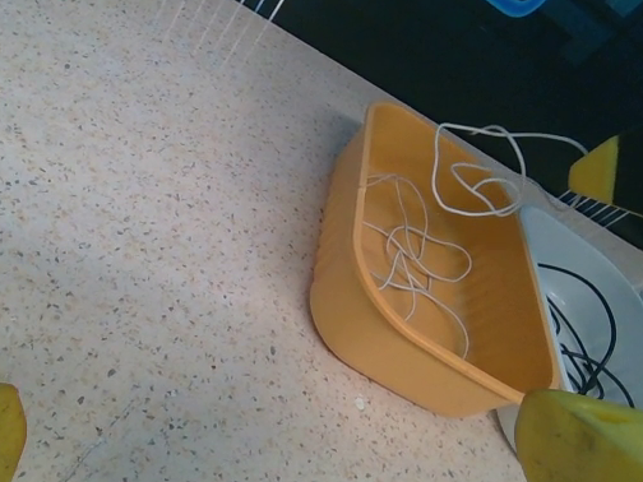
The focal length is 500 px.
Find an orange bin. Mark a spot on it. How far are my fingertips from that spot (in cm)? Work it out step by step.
Where the fingertips would meet: pixel (268, 415), depth ≈ 9.3 cm
Orange bin: pixel (410, 357), depth ≈ 27.1 cm
Ahead = object depth - fingertip depth = 27.1 - 9.3 = 17.8 cm
Right of the fingertips ≈ 8.0 cm
Down from the fingertips ≈ 3.4 cm
Distance = √(ahead² + right² + down²) = √(17.8² + 8.0² + 3.4²) = 19.8 cm
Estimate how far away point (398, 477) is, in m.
0.279
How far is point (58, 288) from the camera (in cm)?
24.0
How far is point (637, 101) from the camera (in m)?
0.611
